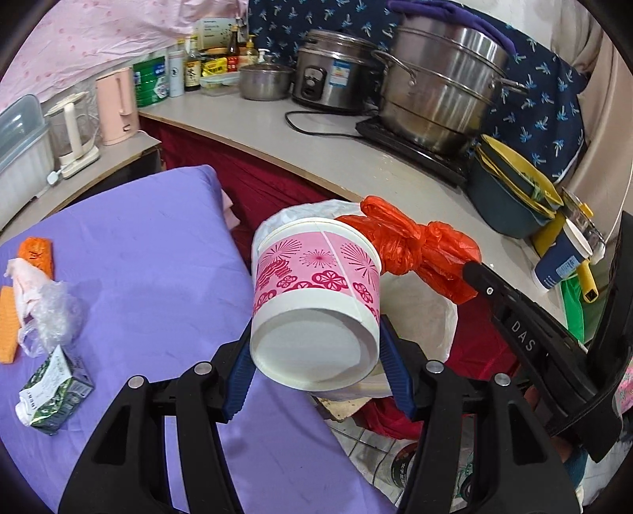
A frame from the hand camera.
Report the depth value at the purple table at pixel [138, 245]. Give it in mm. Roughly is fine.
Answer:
270
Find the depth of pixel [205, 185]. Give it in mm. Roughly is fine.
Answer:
376
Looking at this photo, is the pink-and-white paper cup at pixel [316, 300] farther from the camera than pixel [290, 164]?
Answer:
no
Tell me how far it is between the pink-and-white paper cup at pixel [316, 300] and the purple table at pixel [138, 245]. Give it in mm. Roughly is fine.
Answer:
311
